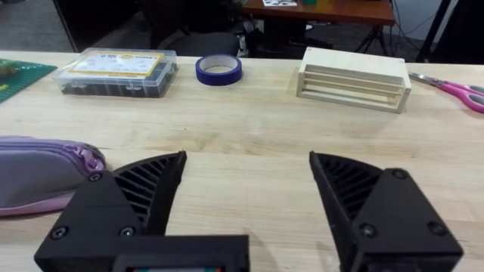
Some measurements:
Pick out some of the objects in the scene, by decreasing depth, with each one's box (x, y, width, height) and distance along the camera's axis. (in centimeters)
- brown wooden desk: [244, 0, 152, 57]; 204.8 cm
- black office chair: [138, 0, 102, 57]; 164.7 cm
- green cutting mat: [0, 59, 57, 44]; 57.9 cm
- blue tape roll: [196, 54, 46, 32]; 54.0 cm
- clear plastic organizer box: [54, 48, 123, 49]; 51.1 cm
- pink scissors: [409, 73, 75, 40]; 49.5 cm
- wooden box: [296, 48, 115, 65]; 48.3 cm
- brown wooden desk: [0, 57, 484, 215]; 42.1 cm
- purple pencil case: [0, 136, 106, 80]; 29.3 cm

